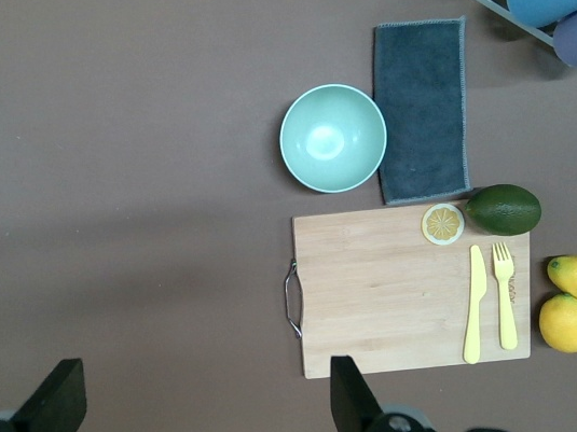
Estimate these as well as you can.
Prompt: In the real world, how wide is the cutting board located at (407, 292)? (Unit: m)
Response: About 0.326 metres.

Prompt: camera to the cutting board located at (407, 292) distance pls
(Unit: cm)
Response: About 58.3 centimetres.

